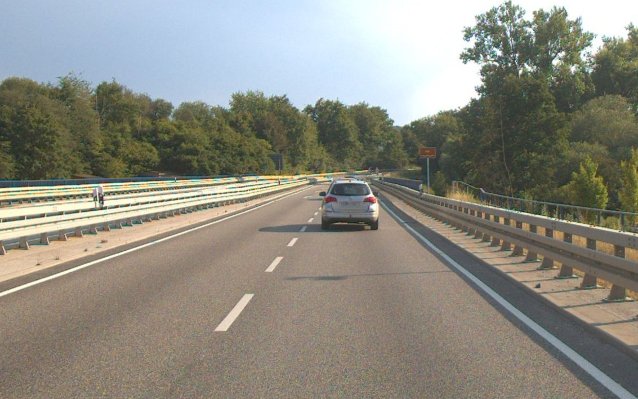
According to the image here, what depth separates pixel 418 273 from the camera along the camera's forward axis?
16.1m

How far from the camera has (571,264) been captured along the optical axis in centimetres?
1233

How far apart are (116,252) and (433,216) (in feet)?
56.7

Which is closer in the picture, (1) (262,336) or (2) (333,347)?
(2) (333,347)

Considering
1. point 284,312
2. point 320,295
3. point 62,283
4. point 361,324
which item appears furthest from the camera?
point 62,283

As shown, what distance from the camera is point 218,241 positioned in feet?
80.2

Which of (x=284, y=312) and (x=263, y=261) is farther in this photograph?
(x=263, y=261)

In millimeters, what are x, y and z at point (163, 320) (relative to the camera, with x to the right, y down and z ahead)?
(-1813, 1344, 10745)

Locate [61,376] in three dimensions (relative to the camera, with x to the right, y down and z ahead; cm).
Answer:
(-214, 140, 774)

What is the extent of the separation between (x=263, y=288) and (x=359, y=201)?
1328 centimetres

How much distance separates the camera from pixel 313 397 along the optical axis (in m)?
6.92

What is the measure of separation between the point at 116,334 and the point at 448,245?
13.7 metres

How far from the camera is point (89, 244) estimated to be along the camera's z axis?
74.1ft

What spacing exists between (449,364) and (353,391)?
4.39 ft

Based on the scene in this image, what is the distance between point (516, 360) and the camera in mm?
8213

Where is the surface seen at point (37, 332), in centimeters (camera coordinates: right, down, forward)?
(-301, 136, 996)

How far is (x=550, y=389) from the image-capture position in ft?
23.3

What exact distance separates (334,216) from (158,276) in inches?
464

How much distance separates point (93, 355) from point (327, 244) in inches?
584

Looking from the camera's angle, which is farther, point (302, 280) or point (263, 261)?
point (263, 261)

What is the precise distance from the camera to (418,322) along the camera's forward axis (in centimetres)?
1052

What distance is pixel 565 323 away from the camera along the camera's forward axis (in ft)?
33.9

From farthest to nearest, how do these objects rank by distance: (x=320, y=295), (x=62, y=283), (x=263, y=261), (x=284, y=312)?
1. (x=263, y=261)
2. (x=62, y=283)
3. (x=320, y=295)
4. (x=284, y=312)
